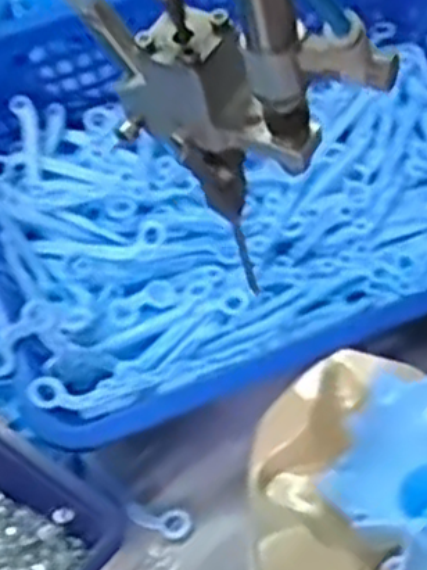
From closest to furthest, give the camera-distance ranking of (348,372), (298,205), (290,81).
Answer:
(290,81) < (348,372) < (298,205)

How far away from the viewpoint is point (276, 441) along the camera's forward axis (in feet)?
1.27

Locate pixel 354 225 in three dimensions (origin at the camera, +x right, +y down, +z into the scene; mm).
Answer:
(71, -30, 468)

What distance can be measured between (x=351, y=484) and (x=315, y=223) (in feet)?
0.51

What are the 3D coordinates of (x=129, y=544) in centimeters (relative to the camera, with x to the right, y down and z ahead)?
(-3.7, 11.3, 39.3)

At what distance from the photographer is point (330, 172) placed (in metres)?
0.48

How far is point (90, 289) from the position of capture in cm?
43.1

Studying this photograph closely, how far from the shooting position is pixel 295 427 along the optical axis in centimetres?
38.1

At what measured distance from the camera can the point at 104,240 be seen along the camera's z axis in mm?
450

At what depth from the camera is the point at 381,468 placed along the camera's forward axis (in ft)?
1.17

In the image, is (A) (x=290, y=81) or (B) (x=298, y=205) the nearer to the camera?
(A) (x=290, y=81)

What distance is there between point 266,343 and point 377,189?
11.5cm

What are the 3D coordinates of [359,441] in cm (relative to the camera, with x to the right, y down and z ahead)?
(5.8, 6.2, 36.0)

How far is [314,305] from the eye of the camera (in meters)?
0.45

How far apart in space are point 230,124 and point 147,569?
0.21 meters

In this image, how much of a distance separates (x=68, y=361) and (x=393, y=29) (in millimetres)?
273

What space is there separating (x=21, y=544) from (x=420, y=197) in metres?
0.26

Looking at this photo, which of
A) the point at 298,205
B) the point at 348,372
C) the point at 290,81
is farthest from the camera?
the point at 298,205

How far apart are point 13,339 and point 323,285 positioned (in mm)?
154

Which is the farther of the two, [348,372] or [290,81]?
[348,372]

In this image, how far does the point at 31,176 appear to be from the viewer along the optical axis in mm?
473

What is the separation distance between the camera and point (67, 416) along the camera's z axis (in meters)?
0.38
